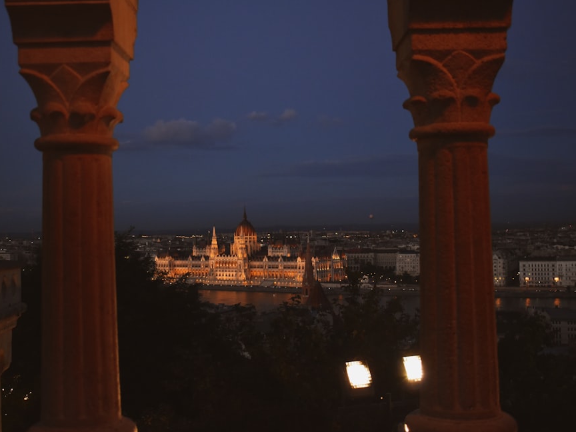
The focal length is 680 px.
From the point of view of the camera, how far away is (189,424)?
228 inches

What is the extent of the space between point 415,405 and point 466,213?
3770mm

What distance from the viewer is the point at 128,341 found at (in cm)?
755

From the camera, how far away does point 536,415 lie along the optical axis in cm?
609

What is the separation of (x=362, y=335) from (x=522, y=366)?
1.85 m

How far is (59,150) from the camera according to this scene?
8.72ft

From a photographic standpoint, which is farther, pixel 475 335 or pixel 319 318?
pixel 319 318

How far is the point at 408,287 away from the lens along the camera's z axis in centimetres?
5324

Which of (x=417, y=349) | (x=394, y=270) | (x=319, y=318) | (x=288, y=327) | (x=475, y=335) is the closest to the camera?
(x=475, y=335)

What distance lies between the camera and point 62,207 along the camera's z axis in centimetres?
266

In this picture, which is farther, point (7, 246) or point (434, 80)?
point (7, 246)

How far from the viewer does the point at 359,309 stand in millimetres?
6608

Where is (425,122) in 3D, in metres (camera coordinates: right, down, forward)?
(0.51, -0.35, 2.58)

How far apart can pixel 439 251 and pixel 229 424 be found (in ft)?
11.7

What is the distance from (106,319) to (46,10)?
1221mm

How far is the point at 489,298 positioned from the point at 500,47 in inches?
36.0

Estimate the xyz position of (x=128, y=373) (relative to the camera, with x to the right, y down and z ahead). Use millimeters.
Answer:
(-1712, 1684, 7295)

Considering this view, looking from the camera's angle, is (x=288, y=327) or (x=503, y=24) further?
(x=288, y=327)

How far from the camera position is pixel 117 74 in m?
2.71

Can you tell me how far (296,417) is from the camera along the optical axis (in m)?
5.56

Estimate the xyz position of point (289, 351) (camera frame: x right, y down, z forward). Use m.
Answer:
(0.02, 1.25, 6.29)

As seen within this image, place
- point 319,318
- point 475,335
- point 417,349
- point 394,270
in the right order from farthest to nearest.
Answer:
point 394,270 → point 319,318 → point 417,349 → point 475,335

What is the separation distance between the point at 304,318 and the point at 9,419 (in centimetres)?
304
